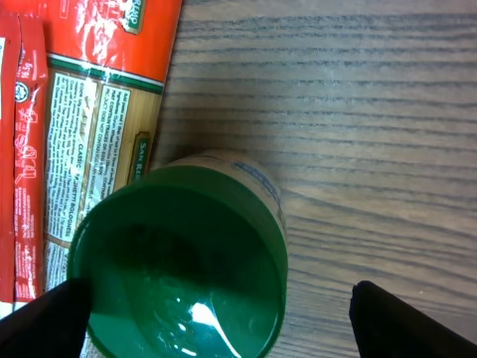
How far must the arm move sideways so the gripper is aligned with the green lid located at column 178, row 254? left by 0.5 in
